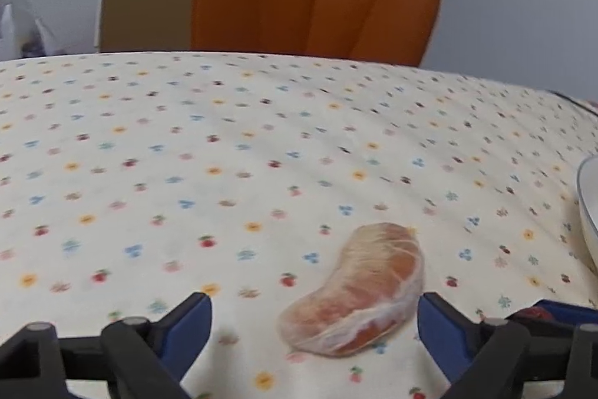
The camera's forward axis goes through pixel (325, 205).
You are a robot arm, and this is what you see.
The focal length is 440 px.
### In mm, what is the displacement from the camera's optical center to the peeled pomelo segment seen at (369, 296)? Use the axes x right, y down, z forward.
(23, 44, 186)

